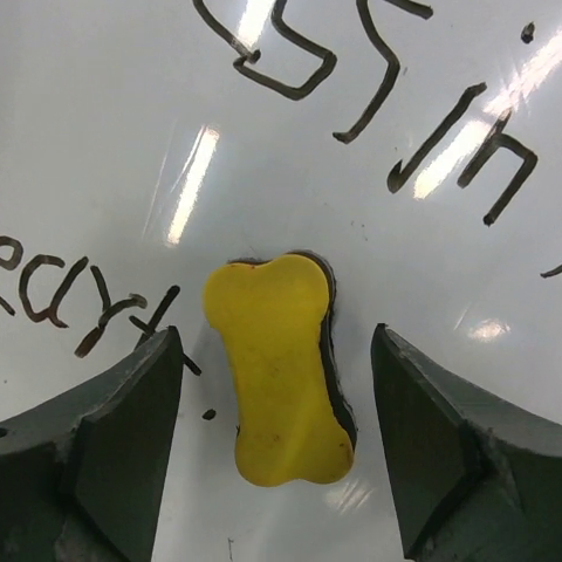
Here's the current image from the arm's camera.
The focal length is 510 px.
Operator: What are the camera-frame x, y, z coordinates of the yellow bone-shaped eraser, in centimeters? The axes are x right, y down, z forward.
Robot: (0.0, 2.7, 14.8)
